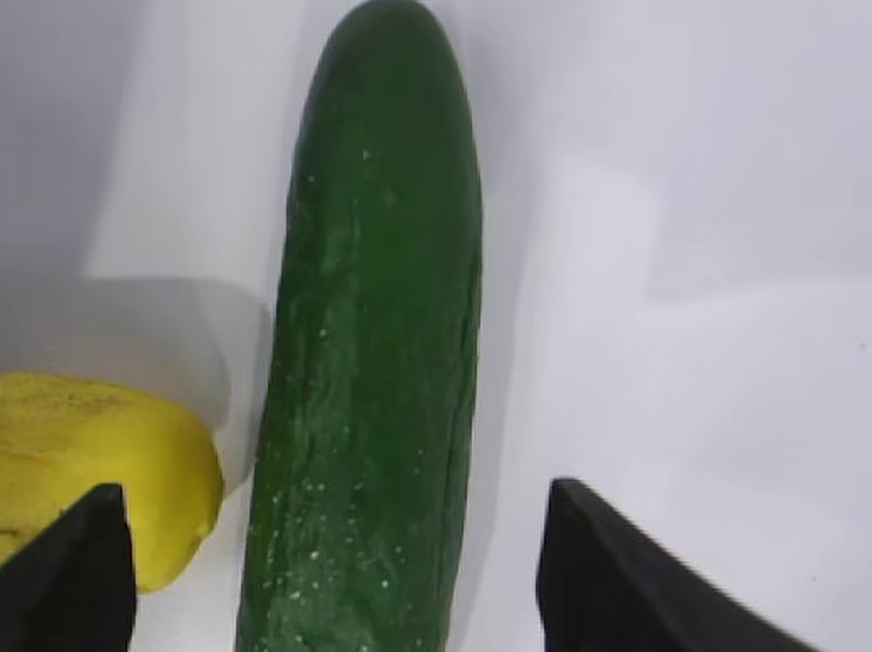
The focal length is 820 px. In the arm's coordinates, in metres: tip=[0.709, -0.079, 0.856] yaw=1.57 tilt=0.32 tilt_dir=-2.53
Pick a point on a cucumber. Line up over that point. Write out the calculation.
Cucumber: at (372, 412)
Where the gripper would land: (357, 481)
Offset right in the picture ≈ 0.002 m
Offset up in the picture ≈ 0.012 m
Picture right, in the arm's axes = (cos(yaw), sin(yaw)) = (cos(1.57), sin(1.57)) = (0.001, 1.000)
Picture up, in the arm's axes = (-sin(yaw), cos(yaw)) = (-1.000, 0.001)
Move = offset right · picture right + offset up · picture up = 0.002 · (0.001, 1.000) + 0.012 · (-1.000, 0.001) = (-0.012, 0.002) m
Target = tip + move = (0.709, -0.079) + (-0.012, 0.002) = (0.697, -0.077) m
Distance to move = √((-0.012)² + 0.002²) = 0.012 m
Lined up before the move (within 0.02 m)? 0.012 < 0.02, so yes
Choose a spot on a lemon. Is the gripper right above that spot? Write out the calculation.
Lemon: at (52, 473)
Where the gripper would land: (357, 481)
Offset right in the picture ≈ -0.057 m
Offset up in the picture ≈ -0.001 m
Picture right, in the arm's axes = (cos(yaw), sin(yaw)) = (cos(1.57), sin(1.57)) = (0.001, 1.000)
Picture up, in the arm's axes = (-sin(yaw), cos(yaw)) = (-1.000, 0.001)
Move = offset right · picture right + offset up · picture up = -0.057 · (0.001, 1.000) + (-0.001) · (-1.000, 0.001) = (0.001, -0.057) m
Target = tip + move = (0.709, -0.079) + (0.001, -0.057) = (0.710, -0.136) m
Distance to move = √(0.001² + (-0.057)²) = 0.057 m
Lined up (within 0.02 m)? 0.057 ≥ 0.02, so no
